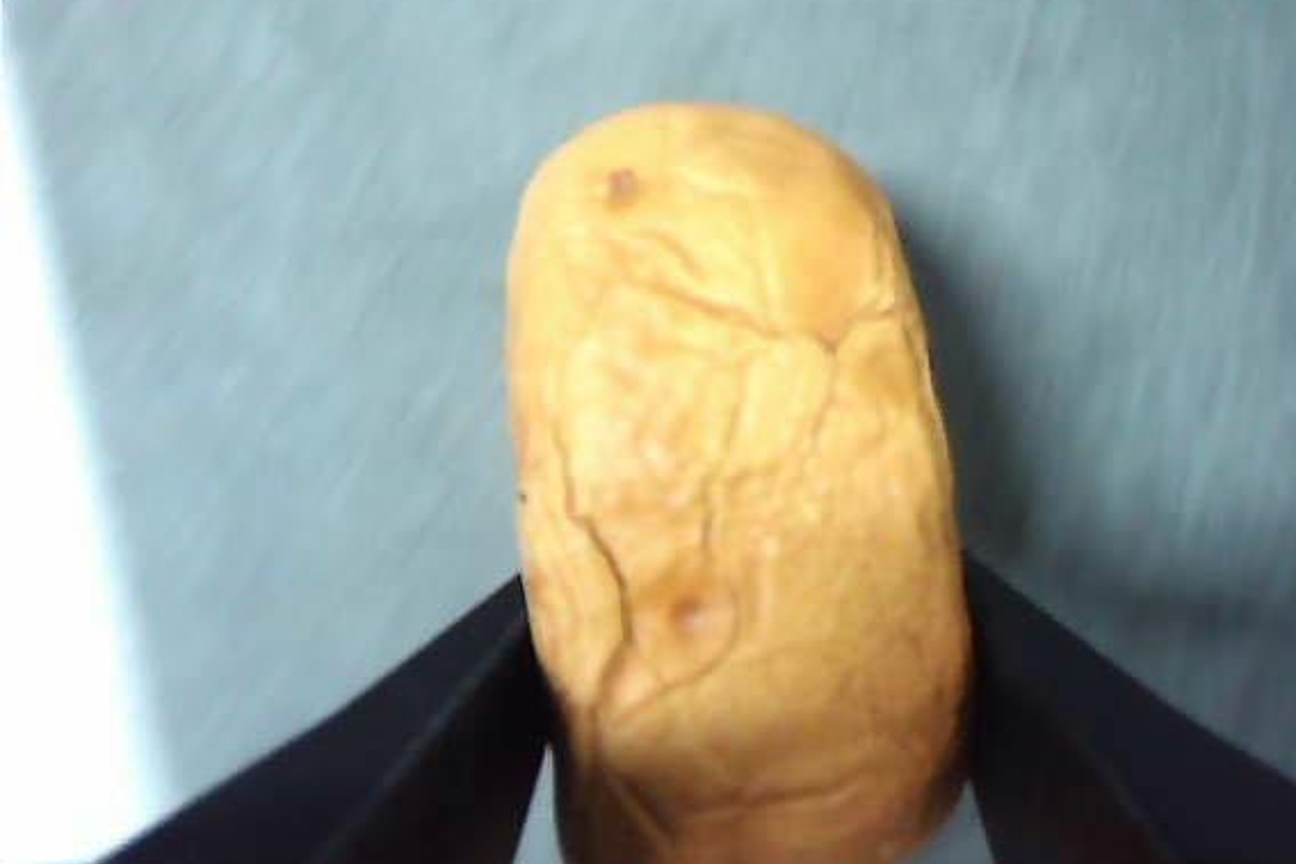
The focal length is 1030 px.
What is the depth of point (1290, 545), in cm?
14.2
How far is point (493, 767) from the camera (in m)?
0.097
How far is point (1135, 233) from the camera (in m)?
0.150
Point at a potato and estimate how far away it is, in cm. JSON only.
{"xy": [738, 532], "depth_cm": 9.5}
